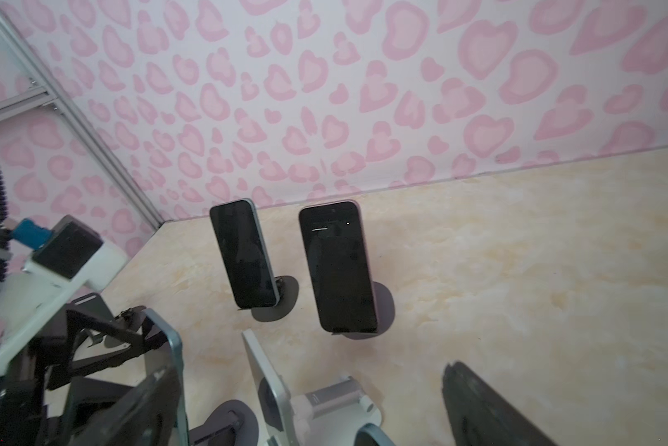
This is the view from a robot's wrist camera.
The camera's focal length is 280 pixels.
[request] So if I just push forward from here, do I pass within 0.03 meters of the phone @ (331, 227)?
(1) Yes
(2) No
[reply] 2
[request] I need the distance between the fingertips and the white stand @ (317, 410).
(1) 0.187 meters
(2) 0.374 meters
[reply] 1
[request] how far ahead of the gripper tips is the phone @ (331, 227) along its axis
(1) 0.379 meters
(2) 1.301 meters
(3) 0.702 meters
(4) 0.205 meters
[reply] 4
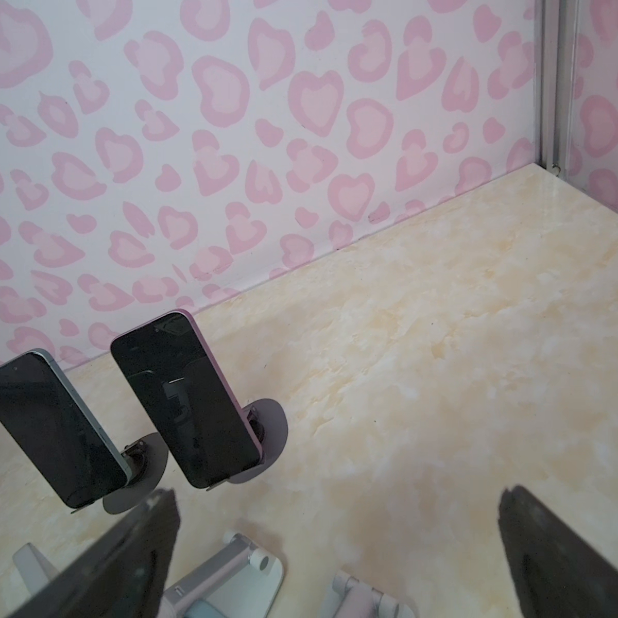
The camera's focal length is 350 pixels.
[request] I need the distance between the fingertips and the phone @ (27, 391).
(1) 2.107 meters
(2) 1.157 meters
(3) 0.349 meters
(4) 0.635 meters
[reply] 3
